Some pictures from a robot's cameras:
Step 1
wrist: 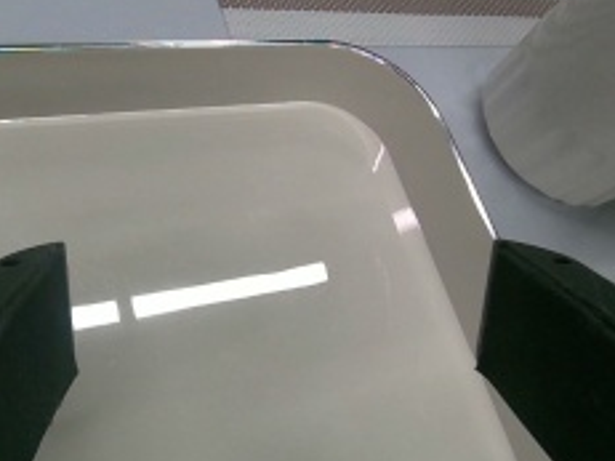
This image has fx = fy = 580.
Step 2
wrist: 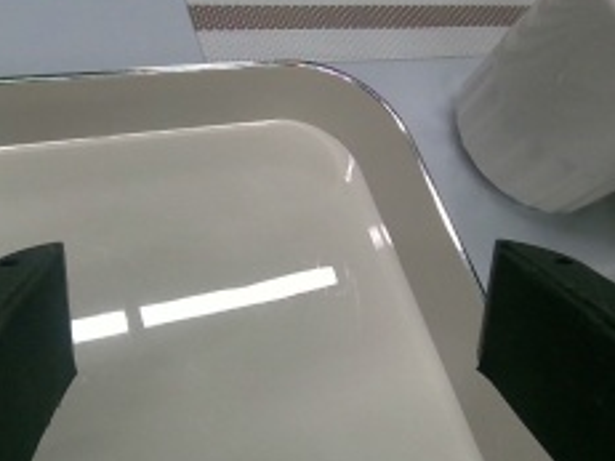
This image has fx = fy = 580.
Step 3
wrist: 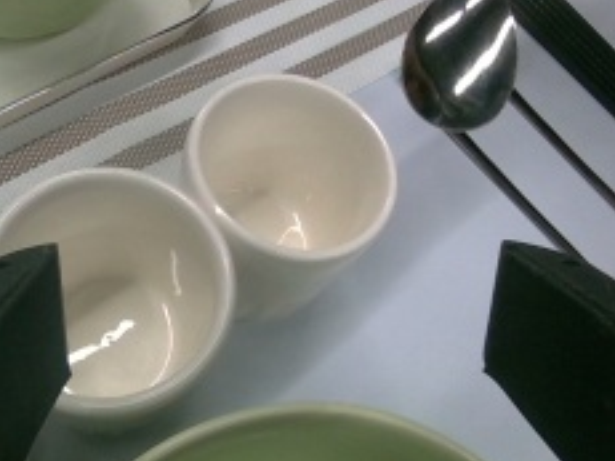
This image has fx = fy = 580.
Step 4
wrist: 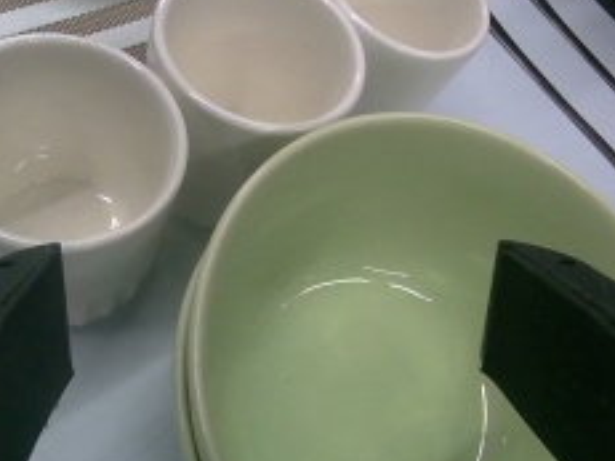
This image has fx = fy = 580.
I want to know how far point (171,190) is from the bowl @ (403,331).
86 mm.

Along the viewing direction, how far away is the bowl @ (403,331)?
180 mm.

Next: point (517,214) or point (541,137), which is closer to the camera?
Point (517,214).

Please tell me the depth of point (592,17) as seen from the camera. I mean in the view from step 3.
355 mm.

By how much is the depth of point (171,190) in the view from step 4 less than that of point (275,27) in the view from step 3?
145 mm.

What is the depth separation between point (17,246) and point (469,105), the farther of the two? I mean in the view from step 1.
90 mm.

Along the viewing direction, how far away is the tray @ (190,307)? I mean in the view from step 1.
138 mm.

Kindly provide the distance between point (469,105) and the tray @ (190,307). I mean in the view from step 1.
131 mm.

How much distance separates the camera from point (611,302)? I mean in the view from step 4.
83 mm.

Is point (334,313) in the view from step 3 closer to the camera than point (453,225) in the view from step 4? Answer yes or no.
No.

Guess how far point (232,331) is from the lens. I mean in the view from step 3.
210 mm.

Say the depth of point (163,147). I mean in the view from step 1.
152 mm.

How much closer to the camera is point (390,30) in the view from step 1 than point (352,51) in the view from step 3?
73 mm.

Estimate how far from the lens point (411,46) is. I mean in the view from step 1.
216 mm.

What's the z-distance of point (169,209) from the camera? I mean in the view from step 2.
156 mm.

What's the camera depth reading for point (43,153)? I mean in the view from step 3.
215 mm.

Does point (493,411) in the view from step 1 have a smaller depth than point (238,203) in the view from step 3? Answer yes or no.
Yes.

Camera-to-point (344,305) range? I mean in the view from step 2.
164 mm.

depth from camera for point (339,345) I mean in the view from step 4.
172 mm.

